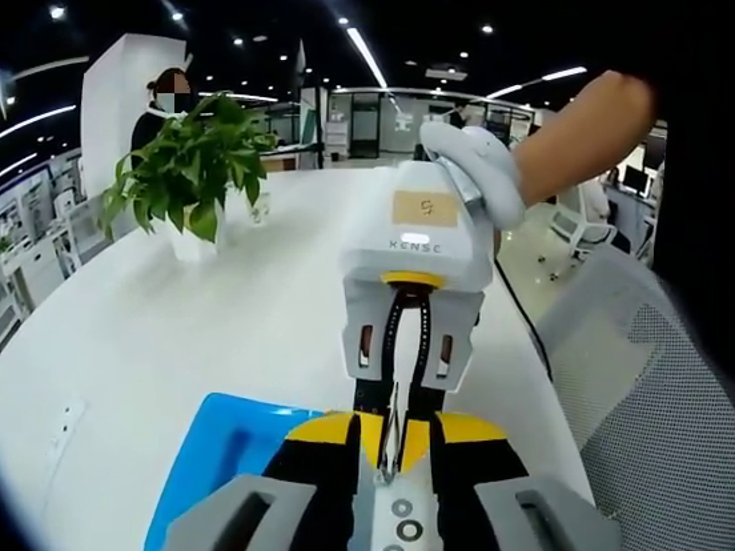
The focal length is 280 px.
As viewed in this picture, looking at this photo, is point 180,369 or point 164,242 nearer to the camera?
point 180,369

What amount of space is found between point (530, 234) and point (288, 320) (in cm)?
332.7

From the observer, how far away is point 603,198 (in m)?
1.463

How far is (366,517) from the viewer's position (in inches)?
6.07

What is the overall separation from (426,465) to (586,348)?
23.3 centimetres

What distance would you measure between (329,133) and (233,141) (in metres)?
5.896

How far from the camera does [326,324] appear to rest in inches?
14.34

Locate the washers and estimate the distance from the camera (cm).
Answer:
(412, 530), 14.2 cm

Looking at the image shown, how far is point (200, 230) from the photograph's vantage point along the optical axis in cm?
44.9

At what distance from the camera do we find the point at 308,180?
1314mm

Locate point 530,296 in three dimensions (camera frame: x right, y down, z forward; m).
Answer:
(1.183, 0.142, 1.806)

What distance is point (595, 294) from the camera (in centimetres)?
25.7

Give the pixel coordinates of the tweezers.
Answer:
(389,445)

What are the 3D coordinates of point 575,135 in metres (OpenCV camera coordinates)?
(0.165, -0.118, 0.162)

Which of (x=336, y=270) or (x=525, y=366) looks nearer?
(x=525, y=366)

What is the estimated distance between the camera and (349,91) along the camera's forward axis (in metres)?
5.128

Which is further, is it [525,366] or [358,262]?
[525,366]

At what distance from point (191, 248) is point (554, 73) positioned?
572.0cm

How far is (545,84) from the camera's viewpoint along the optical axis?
3704mm
